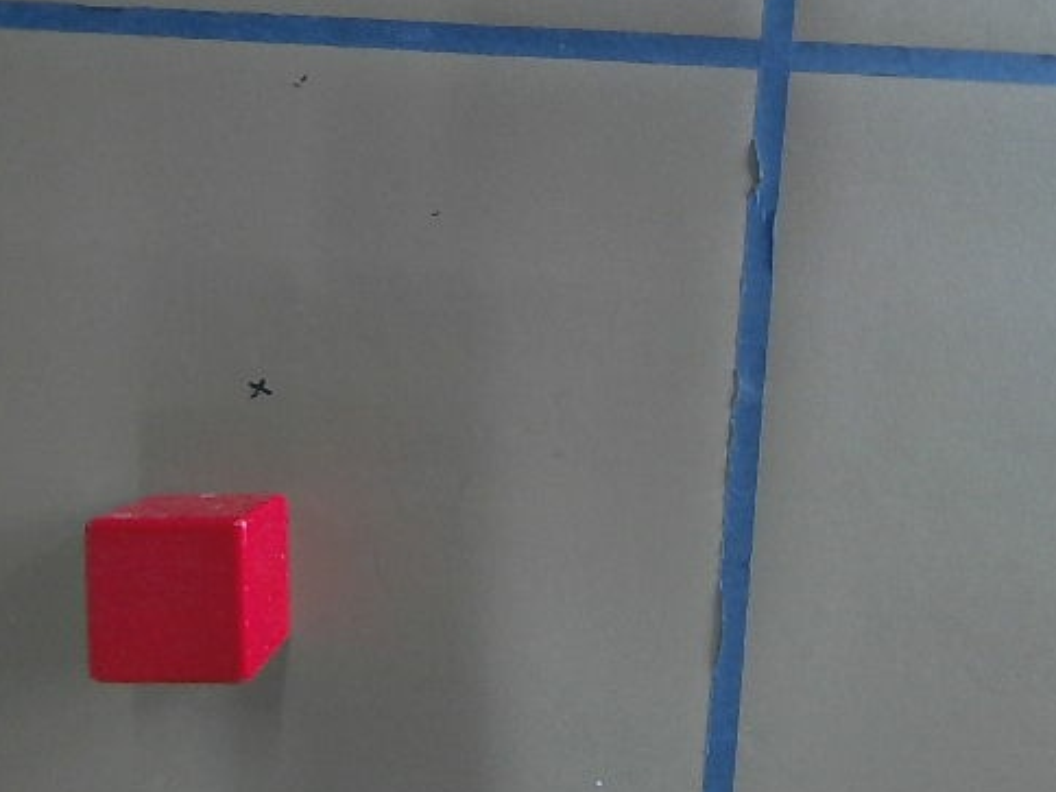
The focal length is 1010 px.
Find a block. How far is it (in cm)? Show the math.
Pixel: (184, 568)
Opposite edges: (88, 588), (286, 588)
Size in the image = 286 - 88 = 198 px
Real size: about 6.3 cm
Distance = focal length * real size / size in the image = 1010 * 6.3 / 198 = 32.1 cm
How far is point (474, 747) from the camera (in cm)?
34.4
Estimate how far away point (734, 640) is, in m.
0.338
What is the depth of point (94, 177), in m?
0.350
